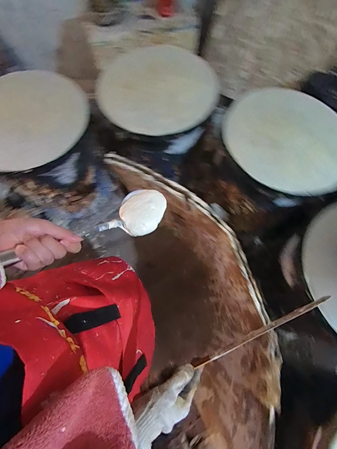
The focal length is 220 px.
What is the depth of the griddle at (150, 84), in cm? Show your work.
Edges: (96, 90), (220, 90)
Real size: about 40.6 cm
Apparent size = 220 - 96 = 124 px
Depth = focal length * real size / apparent size = 220 * 40.6 / 124 = 72.0 cm
